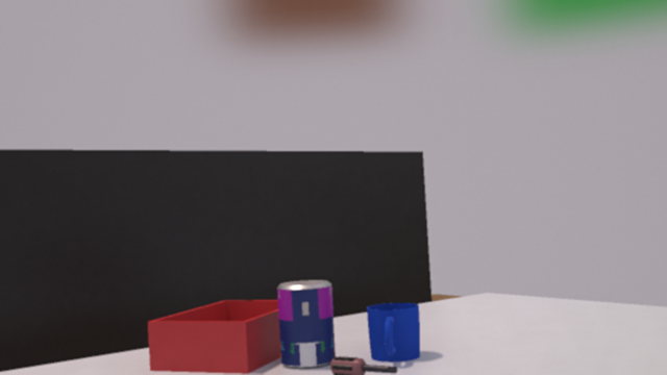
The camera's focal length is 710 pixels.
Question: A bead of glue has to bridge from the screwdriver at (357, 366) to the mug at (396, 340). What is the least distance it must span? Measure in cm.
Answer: Around 4.8 cm.

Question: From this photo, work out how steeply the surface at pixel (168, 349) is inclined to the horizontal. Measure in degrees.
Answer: Around 90 deg.

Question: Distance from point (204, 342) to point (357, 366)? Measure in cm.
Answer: Around 22.0 cm.

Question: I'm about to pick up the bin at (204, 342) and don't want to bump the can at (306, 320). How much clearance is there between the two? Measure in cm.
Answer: Around 2.1 cm.

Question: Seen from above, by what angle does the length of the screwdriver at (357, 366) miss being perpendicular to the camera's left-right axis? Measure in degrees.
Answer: Around 60 deg.

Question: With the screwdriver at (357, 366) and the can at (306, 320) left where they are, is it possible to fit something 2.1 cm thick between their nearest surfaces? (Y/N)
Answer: Y.

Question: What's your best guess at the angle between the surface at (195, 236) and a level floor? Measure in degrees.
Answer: Around 90 deg.

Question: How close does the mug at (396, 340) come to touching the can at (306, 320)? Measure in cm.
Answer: Around 4.8 cm.

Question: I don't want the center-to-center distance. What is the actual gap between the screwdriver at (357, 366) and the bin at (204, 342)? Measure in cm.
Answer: Around 11.6 cm.

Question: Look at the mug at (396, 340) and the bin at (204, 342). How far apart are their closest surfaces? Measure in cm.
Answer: Around 13.0 cm.

